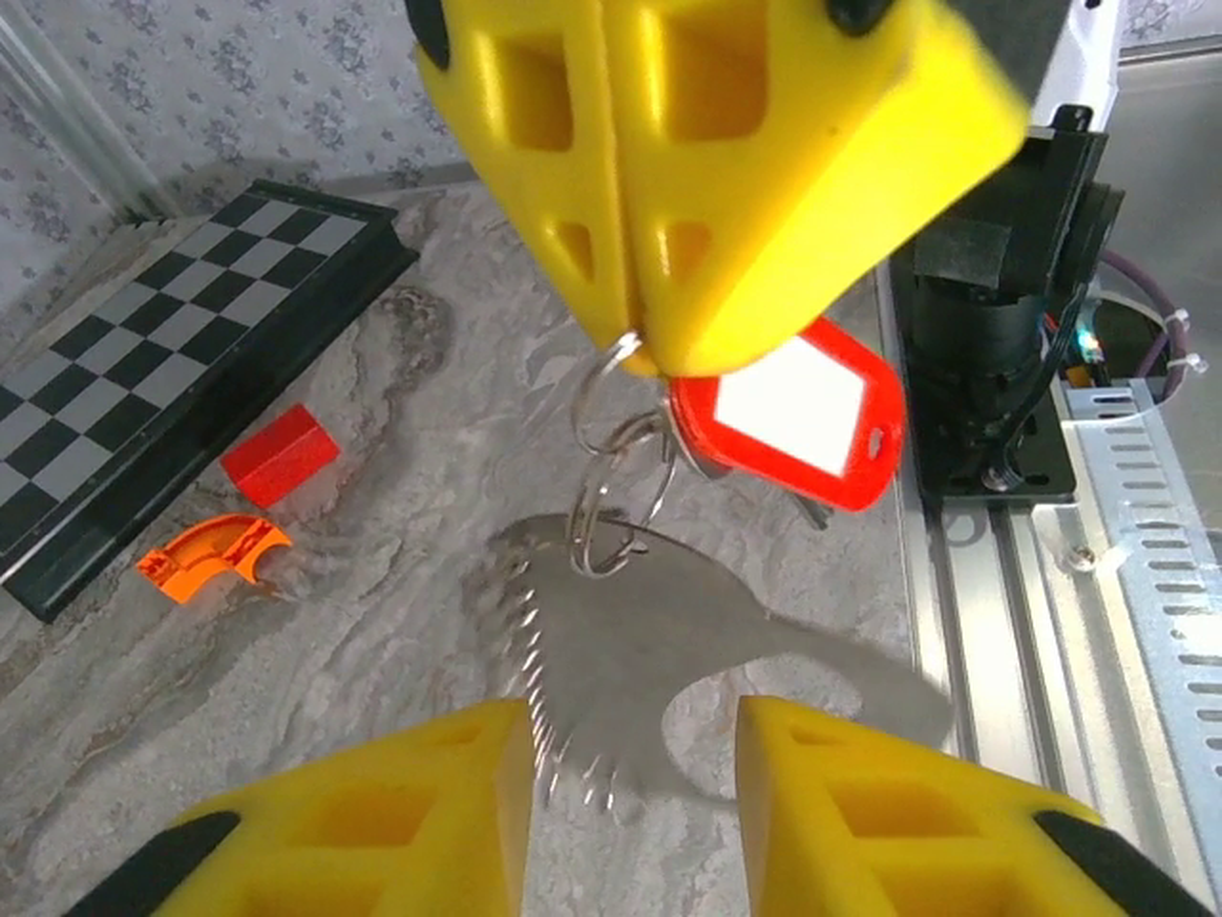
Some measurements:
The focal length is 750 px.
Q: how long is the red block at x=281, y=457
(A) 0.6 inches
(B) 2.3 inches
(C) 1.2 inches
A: B
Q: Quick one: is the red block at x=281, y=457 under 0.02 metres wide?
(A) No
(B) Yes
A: A
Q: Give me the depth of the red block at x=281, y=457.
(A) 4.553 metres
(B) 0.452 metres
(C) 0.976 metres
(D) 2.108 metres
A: B
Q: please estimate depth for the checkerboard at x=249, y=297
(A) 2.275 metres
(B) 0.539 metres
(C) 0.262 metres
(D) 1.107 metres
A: B
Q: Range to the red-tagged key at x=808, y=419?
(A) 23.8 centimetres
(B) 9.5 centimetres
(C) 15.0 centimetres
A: B
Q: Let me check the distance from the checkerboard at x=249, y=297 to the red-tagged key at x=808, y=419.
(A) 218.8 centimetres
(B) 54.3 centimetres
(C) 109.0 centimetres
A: B
